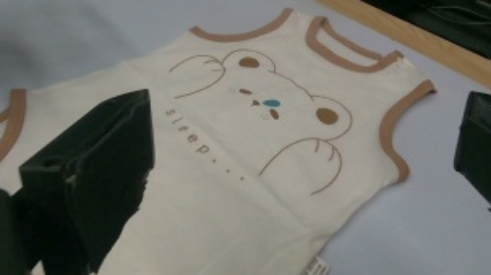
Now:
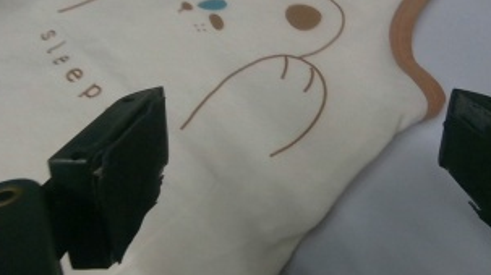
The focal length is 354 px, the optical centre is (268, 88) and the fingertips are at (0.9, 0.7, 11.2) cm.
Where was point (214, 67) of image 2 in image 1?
[275, 141]
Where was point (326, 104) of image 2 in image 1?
[342, 168]
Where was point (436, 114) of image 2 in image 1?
[404, 179]
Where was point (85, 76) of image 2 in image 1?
[198, 140]
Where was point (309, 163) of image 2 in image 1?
[332, 200]
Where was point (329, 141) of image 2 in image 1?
[344, 189]
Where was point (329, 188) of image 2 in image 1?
[344, 213]
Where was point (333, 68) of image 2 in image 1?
[345, 148]
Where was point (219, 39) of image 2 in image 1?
[277, 125]
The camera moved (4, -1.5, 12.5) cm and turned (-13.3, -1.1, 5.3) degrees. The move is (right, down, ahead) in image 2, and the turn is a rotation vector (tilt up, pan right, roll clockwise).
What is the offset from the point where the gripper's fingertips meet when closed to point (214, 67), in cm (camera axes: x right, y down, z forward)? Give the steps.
Match in image 1: (275, 141)
Lens distortion: small
With the camera's turn undone = (275, 141) rotated by (13.3, 1.1, -5.3) degrees = (283, 57)
Parallax in x = 283 - 214 = 69 px
Pixels from centre = 283 - 268 = 15 px
Depth = (focal length * move right - pixels from centre * move ahead) / parallax = (354 * 4 - 15 * 12.5) / 69 = (1416 - 187.5) / 69 = 1228.5 / 69 = 17.8 cm
Right of the camera = (x - centre x) * depth / focal length = (214 - 268) * 17.8 / 354 = -2.7 cm
Down from the camera = (y - centre y) * depth / focal length = (67 - 88) * 17.8 / 354 = -1.1 cm
Offset = (right, down, depth) - fingertips = (-2.7, -1.1, 17.8) - (0.9, 0.7, 11.2) = (-3.6, -1.8, 6.6) cm
If I closed now, would that point be between the fingertips? no
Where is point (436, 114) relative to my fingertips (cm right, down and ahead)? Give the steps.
Match in image 1: (404, 179)
Lens distortion: small
With the camera's turn undone = (404, 179) rotated by (13.3, 1.1, -5.3) degrees = (412, 83)
Parallax in y = 83 - 114 = -31 px
Pixels from centre = 83 - 88 = -5 px
Depth = (focal length * move down - pixels from centre * move ahead) / parallax = (354 * (-1.5) - (-5) * 12.5) / (-31) = (-531 - (-62.5)) / (-31) = -468.5 / (-31) = 15.1 cm
Right of the camera = (x - centre x) * depth / focal length = (436 - 268) * 15.1 / 354 = 7.2 cm
Down from the camera = (y - centre y) * depth / focal length = (114 - 88) * 15.1 / 354 = 1.1 cm
Offset = (right, down, depth) - fingertips = (7.2, 1.1, 15.1) - (0.9, 0.7, 11.2) = (6.3, 0.4, 3.9) cm
If I closed now, would that point be between the fingertips? no
